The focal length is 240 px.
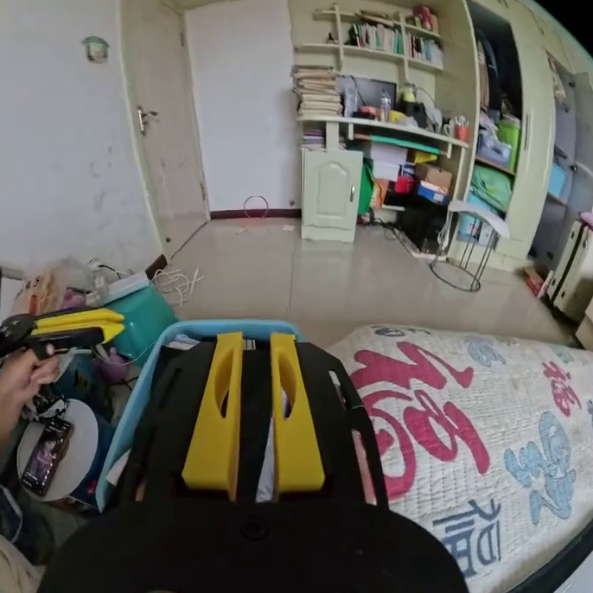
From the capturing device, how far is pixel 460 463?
0.704ft

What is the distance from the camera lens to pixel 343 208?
6.786ft

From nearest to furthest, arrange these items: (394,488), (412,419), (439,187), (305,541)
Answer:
(305,541) < (394,488) < (412,419) < (439,187)

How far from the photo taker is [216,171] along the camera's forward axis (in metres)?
2.42

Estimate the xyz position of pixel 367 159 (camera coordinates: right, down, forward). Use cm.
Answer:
(68.4, -126.8, 208.2)

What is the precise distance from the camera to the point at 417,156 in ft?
6.64

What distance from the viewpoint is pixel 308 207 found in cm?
208.2

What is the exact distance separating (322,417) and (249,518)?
4.0cm

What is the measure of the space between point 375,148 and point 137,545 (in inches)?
99.01

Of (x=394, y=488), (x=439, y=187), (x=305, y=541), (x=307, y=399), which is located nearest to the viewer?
(x=305, y=541)

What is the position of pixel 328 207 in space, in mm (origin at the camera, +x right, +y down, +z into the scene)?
(283, -770, 2069)

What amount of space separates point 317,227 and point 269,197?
80.4 centimetres

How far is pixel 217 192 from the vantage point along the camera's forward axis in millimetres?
2567

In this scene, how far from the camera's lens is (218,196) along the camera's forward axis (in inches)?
102.00

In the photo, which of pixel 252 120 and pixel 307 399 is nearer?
pixel 307 399

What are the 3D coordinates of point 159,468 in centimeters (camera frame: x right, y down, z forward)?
(-3.7, 4.6, 4.8)

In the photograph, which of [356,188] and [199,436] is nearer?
[199,436]

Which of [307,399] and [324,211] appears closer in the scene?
[307,399]

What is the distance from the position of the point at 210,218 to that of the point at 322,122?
5.358 ft

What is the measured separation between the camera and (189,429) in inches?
2.44

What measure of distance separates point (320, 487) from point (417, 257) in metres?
2.32

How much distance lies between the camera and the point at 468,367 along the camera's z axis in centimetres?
34.0
